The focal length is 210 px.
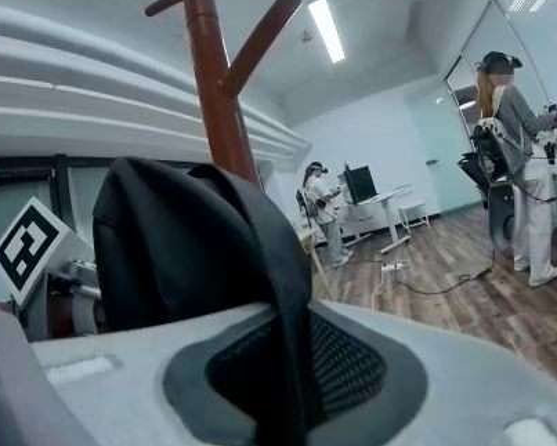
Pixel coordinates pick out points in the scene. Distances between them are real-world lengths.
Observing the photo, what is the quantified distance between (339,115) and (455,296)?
11.762 feet

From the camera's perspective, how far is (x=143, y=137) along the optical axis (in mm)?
1433

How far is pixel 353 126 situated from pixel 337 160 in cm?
73.8

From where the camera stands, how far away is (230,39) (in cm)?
217.2

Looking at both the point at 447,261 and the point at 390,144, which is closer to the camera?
the point at 447,261

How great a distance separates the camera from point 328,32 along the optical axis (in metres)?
1.843

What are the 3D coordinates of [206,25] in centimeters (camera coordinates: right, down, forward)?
(-7.2, -18.2, 14.2)

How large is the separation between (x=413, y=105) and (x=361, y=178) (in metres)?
1.905

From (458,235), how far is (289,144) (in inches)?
116.39

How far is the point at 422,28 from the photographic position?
2.260 m

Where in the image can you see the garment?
(184, 239)

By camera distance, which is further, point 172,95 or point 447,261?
point 447,261

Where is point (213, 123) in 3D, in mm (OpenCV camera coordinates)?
(-53, -78, 151)

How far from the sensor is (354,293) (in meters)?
2.089

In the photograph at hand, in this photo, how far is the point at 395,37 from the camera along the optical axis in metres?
2.646

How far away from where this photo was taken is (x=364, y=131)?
349.4 cm

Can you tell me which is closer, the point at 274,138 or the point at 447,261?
the point at 447,261

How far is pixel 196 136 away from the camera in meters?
1.931
